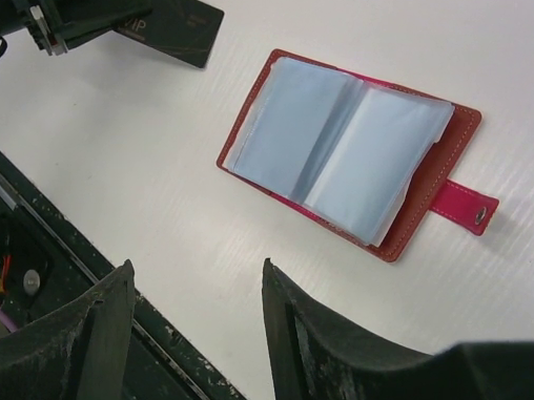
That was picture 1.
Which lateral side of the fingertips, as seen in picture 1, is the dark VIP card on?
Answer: left
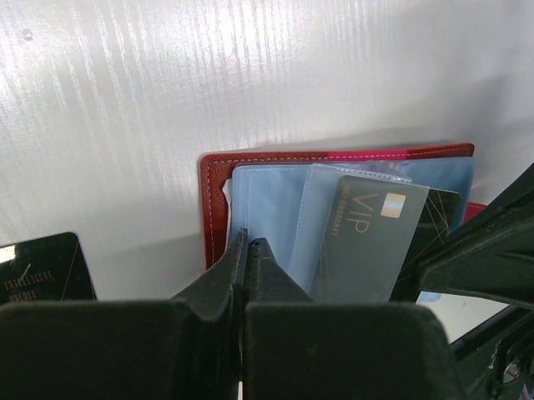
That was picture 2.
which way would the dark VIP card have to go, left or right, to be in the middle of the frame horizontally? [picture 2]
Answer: left
